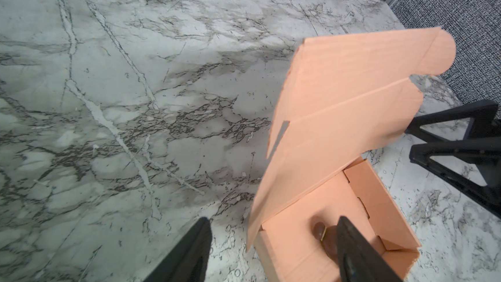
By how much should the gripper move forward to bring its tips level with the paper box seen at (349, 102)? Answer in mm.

47 mm

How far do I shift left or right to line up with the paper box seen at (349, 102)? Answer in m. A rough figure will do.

right by 0.05 m

